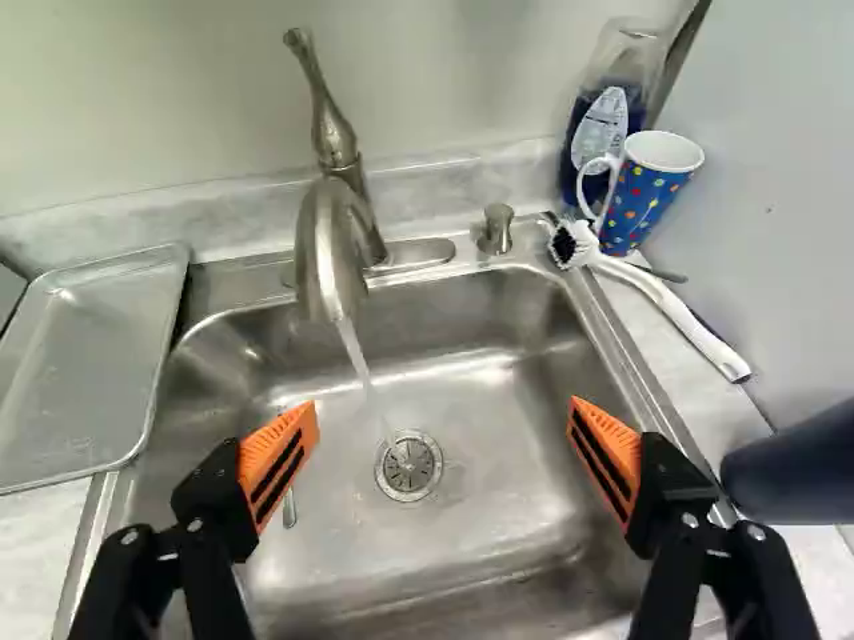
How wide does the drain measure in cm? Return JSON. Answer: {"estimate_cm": 11}
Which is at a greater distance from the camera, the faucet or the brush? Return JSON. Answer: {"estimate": "brush"}
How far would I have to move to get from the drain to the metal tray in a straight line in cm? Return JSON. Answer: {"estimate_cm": 45}
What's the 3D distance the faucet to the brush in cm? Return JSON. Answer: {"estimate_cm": 42}
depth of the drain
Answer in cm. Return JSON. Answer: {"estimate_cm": 53}
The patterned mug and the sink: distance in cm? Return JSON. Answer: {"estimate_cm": 42}
